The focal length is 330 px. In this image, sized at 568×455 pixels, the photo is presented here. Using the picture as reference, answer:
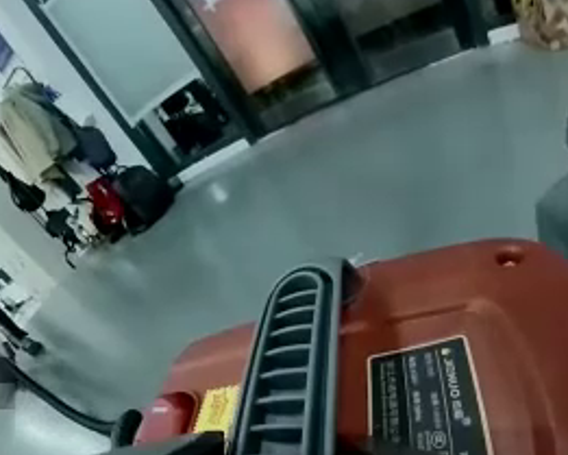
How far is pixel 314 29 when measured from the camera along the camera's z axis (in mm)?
2007

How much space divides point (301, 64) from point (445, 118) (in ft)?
3.988

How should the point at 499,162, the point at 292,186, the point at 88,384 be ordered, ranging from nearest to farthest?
the point at 499,162
the point at 88,384
the point at 292,186

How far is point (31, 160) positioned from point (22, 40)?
982 mm

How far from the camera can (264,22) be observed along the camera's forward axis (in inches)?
80.04

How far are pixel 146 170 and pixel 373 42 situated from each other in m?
1.823

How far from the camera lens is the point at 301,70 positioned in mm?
2190

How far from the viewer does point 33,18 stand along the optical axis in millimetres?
2059

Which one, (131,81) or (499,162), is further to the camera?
(131,81)

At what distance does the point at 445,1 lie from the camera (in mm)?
1731

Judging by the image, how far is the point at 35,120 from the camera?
1.961 metres

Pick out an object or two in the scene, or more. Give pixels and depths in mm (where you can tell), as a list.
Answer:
- grey floor [445, 157]: 1059 mm
- red vacuum cleaner [519, 373]

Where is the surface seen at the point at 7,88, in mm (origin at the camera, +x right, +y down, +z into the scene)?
(-2067, -1138, 1984)

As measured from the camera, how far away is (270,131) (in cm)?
252.7

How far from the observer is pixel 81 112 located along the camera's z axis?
205.4cm

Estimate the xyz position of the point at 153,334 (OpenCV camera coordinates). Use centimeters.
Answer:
(-47.8, 38.4, 110.0)

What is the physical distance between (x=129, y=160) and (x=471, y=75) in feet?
8.297

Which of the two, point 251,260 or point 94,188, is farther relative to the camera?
point 94,188
